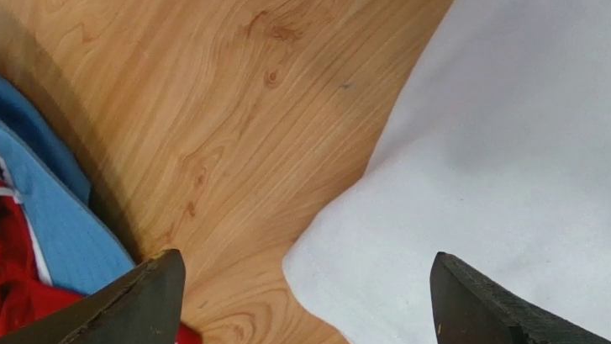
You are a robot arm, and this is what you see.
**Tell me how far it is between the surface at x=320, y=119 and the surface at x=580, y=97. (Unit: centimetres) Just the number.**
9.4

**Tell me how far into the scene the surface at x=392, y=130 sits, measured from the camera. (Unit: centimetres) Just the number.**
20.2

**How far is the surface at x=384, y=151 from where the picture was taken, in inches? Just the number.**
8.2

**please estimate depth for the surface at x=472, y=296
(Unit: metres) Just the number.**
0.111

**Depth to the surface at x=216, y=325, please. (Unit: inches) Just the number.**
12.6

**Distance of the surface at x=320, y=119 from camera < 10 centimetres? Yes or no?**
No.

